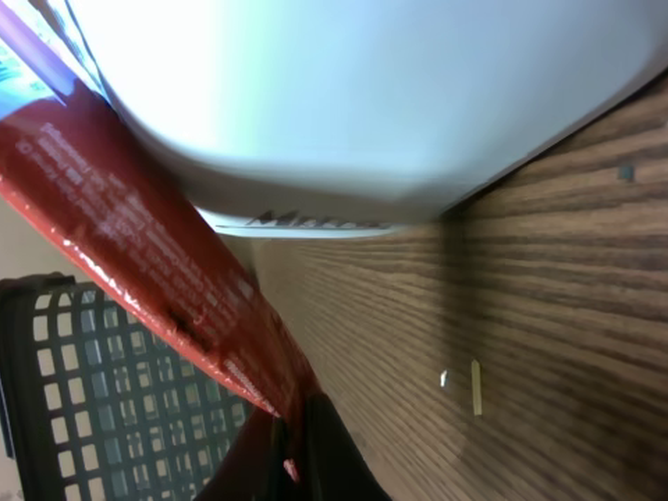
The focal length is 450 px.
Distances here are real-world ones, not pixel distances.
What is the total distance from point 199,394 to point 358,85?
19.63 inches

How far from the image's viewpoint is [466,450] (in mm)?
109

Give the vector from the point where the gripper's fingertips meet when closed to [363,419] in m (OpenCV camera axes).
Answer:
(0.019, 0.034, 0.090)

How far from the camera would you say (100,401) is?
463 mm

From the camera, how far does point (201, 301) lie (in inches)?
2.81

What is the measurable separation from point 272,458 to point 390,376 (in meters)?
0.09

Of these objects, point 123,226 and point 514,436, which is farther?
point 514,436

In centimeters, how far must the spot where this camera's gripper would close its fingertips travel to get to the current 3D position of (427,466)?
5.7

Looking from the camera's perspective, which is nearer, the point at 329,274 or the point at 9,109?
the point at 9,109

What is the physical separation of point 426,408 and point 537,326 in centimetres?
5.7

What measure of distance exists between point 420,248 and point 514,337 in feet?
0.12

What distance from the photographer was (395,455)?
6.10 inches

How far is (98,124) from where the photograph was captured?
0.06 m

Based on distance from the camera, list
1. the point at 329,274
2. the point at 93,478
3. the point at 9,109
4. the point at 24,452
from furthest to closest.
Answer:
the point at 93,478
the point at 24,452
the point at 329,274
the point at 9,109

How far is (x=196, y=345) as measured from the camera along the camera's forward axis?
70 millimetres

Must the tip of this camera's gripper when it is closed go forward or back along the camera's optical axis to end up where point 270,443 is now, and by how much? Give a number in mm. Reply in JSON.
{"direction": "back", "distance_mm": 26}

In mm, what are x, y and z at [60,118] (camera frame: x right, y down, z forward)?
(-38, -18, 60)

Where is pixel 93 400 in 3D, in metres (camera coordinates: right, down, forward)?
(-0.255, 0.159, 0.461)

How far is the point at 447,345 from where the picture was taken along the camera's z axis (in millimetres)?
111

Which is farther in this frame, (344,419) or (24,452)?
(24,452)

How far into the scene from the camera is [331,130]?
0.201 ft

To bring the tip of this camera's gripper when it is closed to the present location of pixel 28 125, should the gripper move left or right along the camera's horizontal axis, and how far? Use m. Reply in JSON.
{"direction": "left", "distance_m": 0.034}

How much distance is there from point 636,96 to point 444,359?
73 mm

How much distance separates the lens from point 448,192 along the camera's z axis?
0.278 ft

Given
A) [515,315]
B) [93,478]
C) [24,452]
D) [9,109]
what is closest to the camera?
[9,109]

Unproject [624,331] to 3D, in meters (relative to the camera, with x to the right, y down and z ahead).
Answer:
(0.039, 0.011, 0.064)
